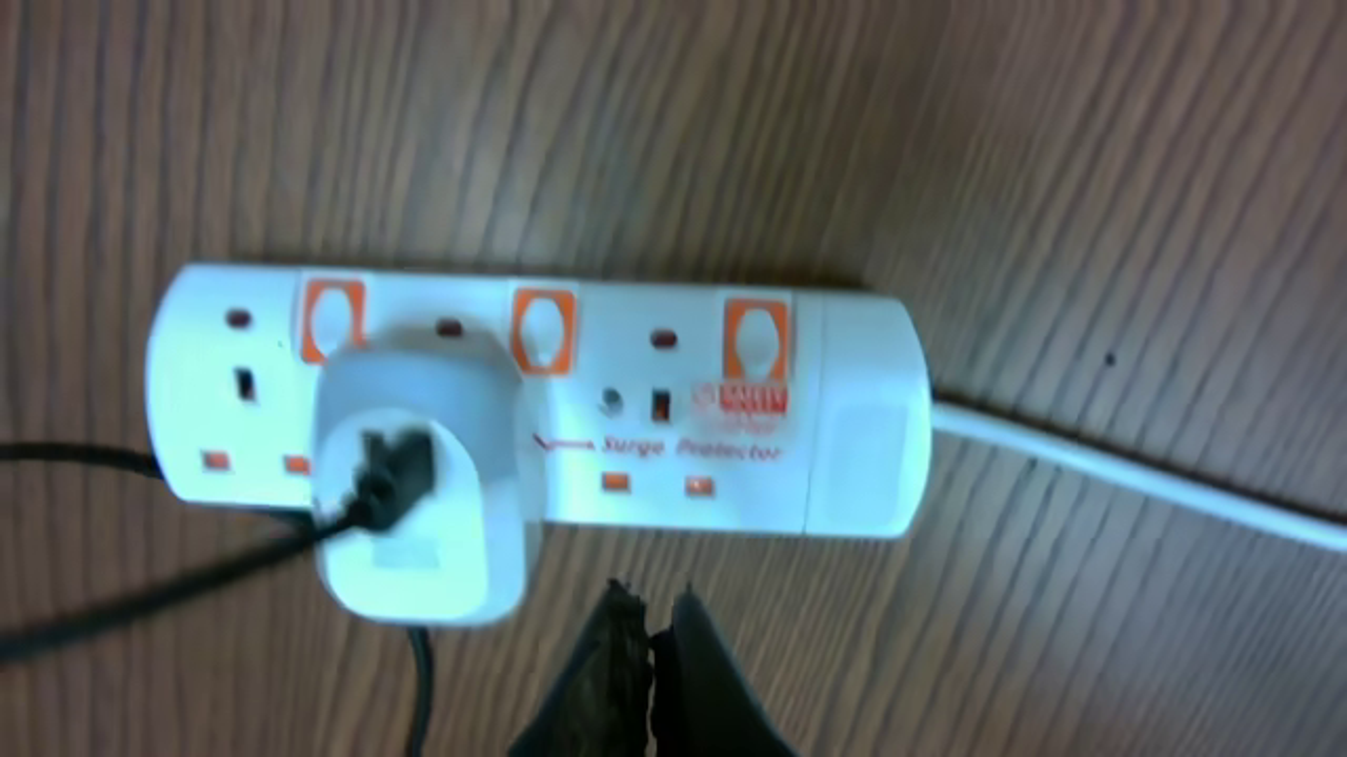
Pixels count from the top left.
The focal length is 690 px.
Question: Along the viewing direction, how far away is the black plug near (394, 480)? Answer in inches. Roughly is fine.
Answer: 5

